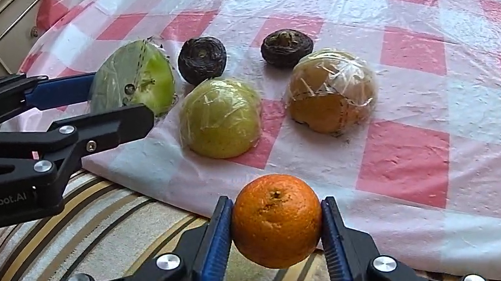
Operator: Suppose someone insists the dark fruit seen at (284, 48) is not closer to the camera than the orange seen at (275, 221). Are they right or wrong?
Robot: Right.
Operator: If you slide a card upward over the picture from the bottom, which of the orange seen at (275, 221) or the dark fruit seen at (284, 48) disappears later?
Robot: The dark fruit.
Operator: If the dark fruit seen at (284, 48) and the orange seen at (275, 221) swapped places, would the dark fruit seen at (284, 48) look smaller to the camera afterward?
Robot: No.
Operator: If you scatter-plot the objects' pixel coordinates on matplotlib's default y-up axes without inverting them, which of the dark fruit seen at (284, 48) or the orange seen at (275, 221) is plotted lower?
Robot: The dark fruit.
